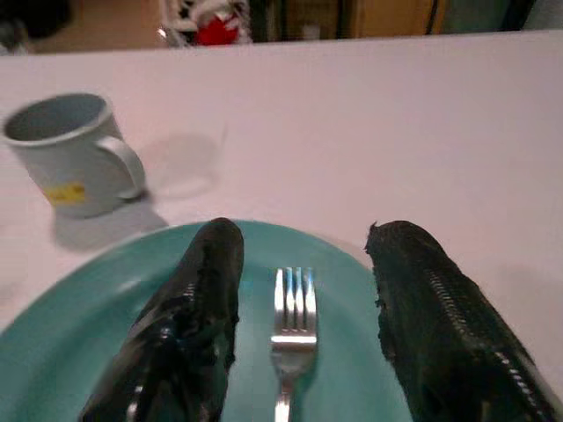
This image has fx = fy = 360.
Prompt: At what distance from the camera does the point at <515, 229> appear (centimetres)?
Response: 27.7

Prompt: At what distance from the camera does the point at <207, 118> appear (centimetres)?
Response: 41.0

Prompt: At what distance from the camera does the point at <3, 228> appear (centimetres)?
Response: 29.2

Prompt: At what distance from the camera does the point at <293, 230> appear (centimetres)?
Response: 23.2

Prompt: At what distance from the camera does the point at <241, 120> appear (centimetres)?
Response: 40.3

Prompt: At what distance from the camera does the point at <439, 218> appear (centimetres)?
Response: 28.7

